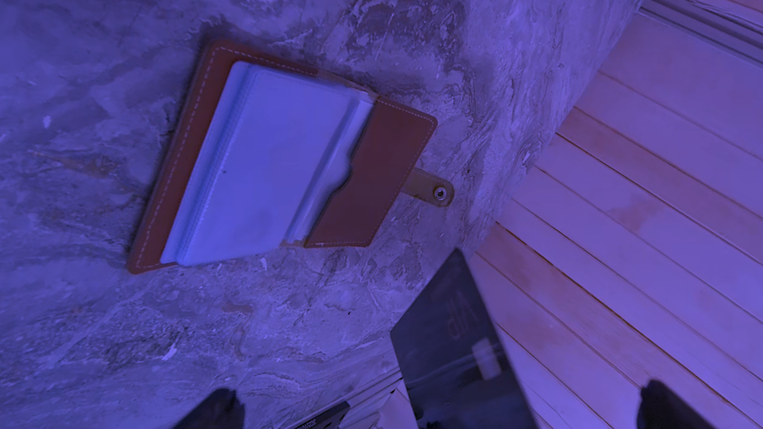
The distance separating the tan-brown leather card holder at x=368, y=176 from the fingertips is 18.2 centimeters.
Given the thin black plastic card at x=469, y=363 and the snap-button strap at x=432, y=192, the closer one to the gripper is the thin black plastic card.
